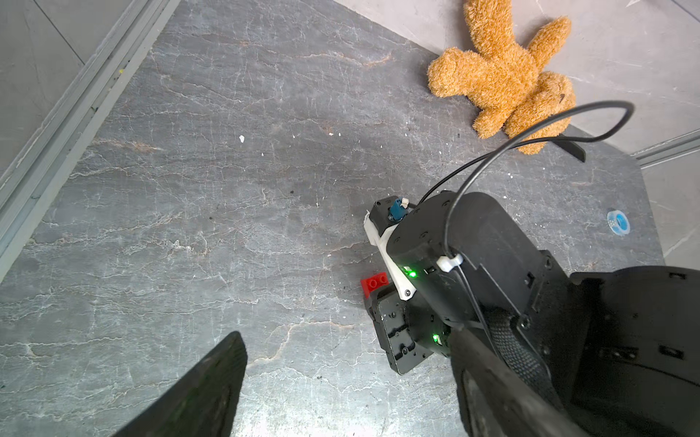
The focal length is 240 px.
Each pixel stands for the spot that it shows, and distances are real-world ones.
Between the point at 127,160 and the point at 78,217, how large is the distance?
0.240ft

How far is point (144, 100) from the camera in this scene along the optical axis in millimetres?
312

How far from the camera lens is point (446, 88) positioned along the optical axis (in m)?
0.423

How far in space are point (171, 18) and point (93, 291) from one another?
13.90 inches

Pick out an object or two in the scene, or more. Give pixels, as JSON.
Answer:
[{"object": "small red lego brick", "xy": [375, 282]}]

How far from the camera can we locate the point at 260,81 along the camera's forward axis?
371mm

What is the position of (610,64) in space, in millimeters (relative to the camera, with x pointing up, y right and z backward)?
(276, 534, -498)

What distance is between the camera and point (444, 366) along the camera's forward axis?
33.7 centimetres

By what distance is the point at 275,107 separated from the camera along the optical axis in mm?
366

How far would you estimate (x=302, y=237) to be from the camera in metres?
0.326

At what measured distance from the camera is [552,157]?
0.548 metres

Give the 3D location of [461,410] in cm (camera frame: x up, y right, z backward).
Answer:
(-7.0, 4.1, -9.0)

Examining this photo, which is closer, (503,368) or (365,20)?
(503,368)

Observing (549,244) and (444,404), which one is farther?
(549,244)

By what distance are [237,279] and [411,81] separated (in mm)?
437

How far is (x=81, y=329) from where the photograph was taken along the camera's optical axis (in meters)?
0.236

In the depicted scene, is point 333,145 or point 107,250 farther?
point 333,145

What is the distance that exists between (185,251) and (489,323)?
0.993ft
